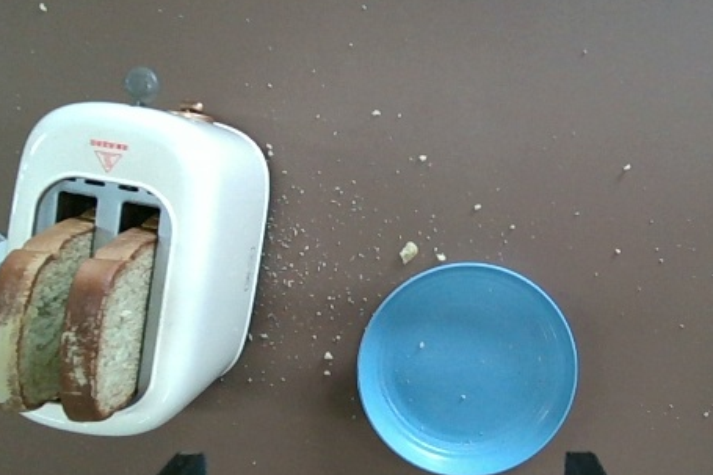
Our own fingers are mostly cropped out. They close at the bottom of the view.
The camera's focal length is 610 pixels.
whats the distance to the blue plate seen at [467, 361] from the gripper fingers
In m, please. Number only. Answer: 0.403
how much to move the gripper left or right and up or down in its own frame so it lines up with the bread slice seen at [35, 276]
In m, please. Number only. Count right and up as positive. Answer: (-0.204, 0.025)
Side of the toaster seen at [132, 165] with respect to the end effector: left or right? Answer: left
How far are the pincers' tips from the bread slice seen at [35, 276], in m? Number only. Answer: 0.265
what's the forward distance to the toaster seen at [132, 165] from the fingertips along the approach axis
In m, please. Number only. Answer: 0.229
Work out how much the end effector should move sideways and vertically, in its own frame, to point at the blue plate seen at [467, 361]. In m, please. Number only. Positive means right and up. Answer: (0.049, -0.088)
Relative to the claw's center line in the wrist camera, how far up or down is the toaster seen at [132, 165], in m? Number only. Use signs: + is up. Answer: 0.087
